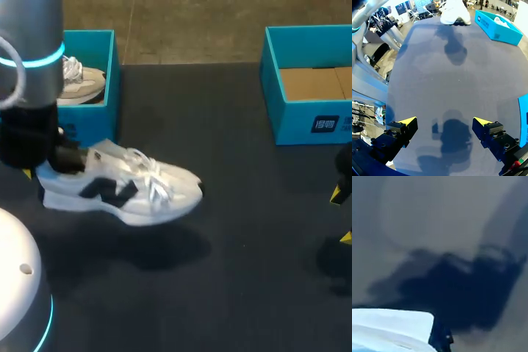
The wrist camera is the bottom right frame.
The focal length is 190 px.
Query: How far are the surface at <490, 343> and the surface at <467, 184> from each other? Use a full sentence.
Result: The segment joining the surface at <490, 343> and the surface at <467, 184> has a length of 12 in.
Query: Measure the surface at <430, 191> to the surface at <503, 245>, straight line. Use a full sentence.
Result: From the surface at <430, 191> to the surface at <503, 245> it is 7 in.
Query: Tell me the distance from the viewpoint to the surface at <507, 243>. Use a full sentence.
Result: Relative to the camera, the surface at <507, 243> sits at a depth of 13 in.
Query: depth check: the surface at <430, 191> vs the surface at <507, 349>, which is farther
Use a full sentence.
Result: Of the pair the surface at <430, 191> and the surface at <507, 349>, the one farther out is the surface at <430, 191>.
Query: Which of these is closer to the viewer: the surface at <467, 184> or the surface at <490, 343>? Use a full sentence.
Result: Measured from the camera, the closer of the surface at <467, 184> and the surface at <490, 343> is the surface at <490, 343>.
